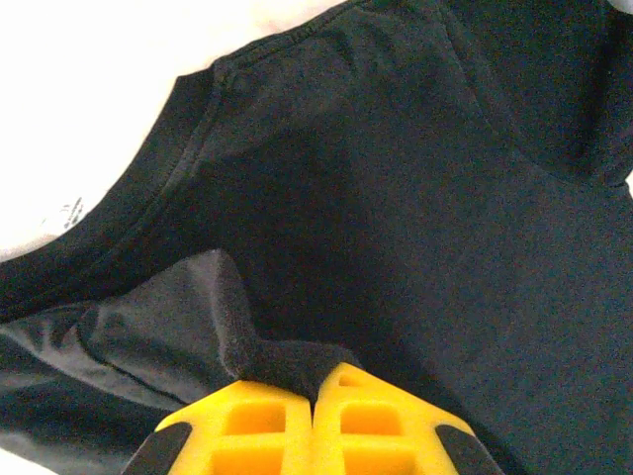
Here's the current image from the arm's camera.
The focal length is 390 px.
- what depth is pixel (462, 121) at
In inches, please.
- 10.1 in
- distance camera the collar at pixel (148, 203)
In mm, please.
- 198 mm
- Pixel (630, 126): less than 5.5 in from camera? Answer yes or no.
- no
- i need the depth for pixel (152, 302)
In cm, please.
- 18.8 cm
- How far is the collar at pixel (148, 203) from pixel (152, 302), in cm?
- 5.0 cm
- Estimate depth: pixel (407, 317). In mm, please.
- 250 mm
